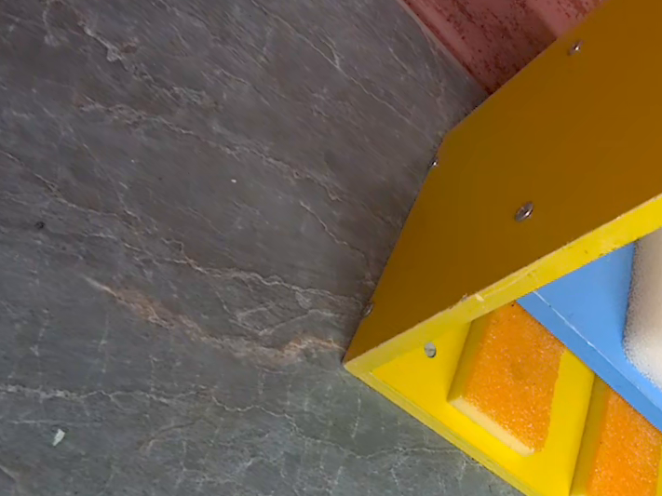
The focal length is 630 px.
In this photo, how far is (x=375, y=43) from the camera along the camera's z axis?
0.476 meters

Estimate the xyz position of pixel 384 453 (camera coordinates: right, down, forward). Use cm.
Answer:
(3.1, 11.1, 35.6)

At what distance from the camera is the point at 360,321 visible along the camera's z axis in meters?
0.382

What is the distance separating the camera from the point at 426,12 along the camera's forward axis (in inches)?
21.17

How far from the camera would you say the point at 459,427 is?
1.227 feet

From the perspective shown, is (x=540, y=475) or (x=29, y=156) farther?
(x=540, y=475)

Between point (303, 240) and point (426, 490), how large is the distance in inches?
6.11

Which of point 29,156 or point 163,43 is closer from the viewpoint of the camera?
point 29,156

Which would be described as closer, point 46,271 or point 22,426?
point 22,426

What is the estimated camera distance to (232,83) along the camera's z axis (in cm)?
40.3

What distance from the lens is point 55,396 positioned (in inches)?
11.72

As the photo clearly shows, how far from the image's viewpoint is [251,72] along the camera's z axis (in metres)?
0.413

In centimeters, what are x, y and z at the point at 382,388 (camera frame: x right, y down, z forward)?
(3.1, 7.7, 36.6)

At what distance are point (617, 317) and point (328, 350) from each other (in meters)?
0.164

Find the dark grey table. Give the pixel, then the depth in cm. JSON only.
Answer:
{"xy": [1, 271], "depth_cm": 30.8}

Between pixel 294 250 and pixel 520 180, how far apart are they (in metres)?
0.139

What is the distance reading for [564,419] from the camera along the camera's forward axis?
0.419 meters

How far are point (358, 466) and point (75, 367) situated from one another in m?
0.142
